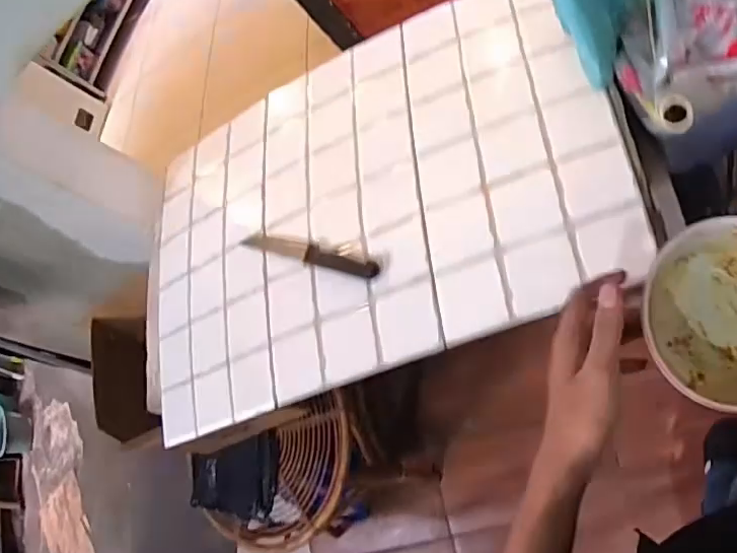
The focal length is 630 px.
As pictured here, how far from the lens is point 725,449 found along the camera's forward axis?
4.086 feet

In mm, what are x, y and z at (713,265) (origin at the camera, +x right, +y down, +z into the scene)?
(273, -12, 443)

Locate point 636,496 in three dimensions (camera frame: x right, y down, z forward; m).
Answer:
(0.597, 0.513, 1.281)

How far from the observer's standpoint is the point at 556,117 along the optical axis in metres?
0.694

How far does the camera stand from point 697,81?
23.82 inches

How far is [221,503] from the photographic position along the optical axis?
4.823 feet

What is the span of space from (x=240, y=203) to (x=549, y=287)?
527mm

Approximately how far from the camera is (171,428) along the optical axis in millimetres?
906

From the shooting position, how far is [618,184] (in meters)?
0.621

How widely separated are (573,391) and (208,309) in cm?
64.2

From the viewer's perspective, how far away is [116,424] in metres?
1.299

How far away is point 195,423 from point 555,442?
629mm

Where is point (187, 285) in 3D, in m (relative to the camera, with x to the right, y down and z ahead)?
(-0.296, 0.008, 0.973)

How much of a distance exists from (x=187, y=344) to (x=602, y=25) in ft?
2.338

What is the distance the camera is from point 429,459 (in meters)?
1.616

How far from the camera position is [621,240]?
60.3cm

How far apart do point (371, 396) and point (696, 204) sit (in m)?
1.075
